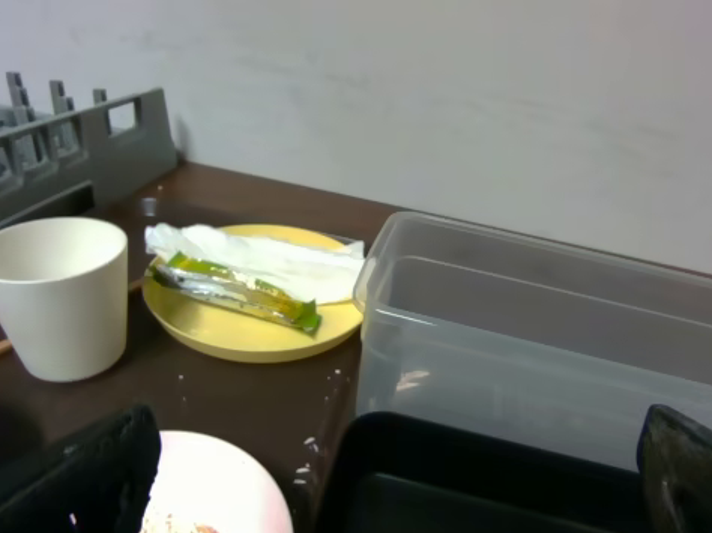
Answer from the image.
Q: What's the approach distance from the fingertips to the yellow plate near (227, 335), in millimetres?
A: 234 mm.
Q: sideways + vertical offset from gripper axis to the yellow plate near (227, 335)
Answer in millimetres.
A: Left by 123 mm, then down by 124 mm.
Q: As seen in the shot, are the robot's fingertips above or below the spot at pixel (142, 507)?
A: Above.
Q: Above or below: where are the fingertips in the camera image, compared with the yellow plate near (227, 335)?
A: Below.
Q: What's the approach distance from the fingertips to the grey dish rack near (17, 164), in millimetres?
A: 323 mm.
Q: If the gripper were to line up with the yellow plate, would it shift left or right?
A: Left.
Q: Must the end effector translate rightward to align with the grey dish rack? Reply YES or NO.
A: NO.
